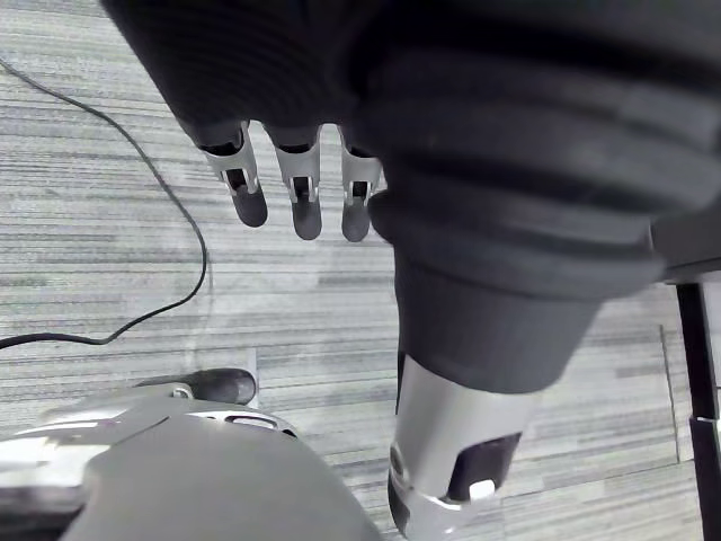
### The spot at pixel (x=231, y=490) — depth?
0.120 metres

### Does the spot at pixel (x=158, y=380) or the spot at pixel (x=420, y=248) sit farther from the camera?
The spot at pixel (x=158, y=380)

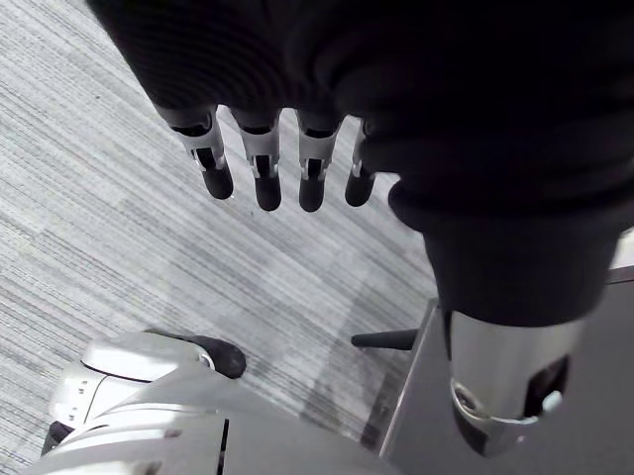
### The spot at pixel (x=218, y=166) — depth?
0.143 metres

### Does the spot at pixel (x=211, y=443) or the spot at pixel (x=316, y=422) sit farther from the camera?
The spot at pixel (x=316, y=422)

